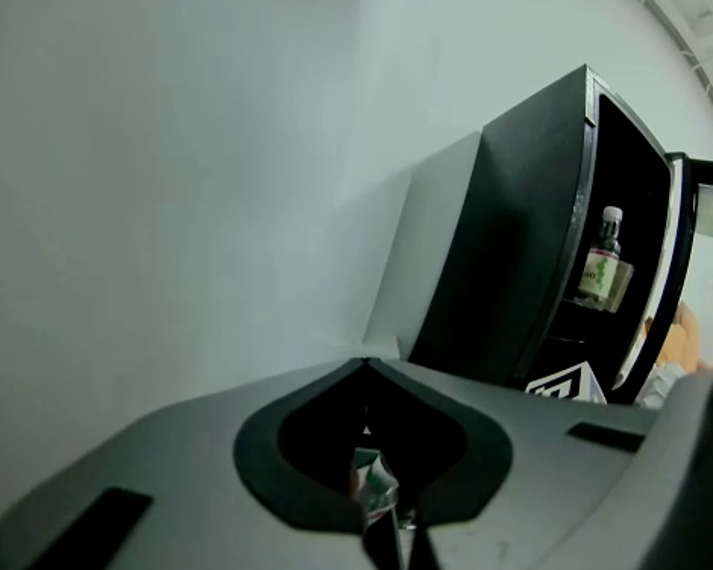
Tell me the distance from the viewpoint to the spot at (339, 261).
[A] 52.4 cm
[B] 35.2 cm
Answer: [A] 52.4 cm
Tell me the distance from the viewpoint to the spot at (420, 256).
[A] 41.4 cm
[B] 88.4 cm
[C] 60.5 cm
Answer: [C] 60.5 cm
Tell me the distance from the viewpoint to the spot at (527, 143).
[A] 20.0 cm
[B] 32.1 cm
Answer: [B] 32.1 cm
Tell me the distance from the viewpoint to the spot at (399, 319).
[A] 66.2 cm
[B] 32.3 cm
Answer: [A] 66.2 cm
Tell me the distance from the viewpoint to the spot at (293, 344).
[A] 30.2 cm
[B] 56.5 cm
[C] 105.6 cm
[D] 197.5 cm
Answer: [B] 56.5 cm
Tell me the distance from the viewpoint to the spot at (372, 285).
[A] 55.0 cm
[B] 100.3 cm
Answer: [A] 55.0 cm
